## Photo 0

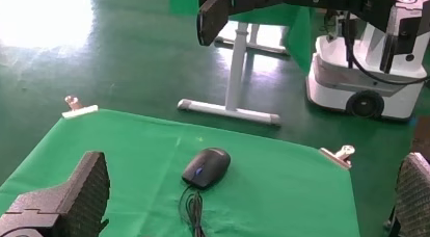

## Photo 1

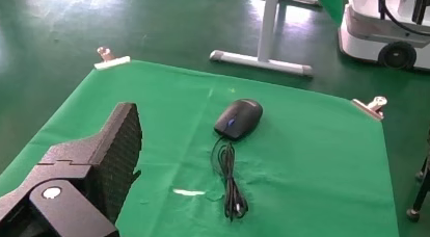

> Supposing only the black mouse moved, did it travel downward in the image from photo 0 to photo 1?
No.
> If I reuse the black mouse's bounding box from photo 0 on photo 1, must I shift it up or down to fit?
Up.
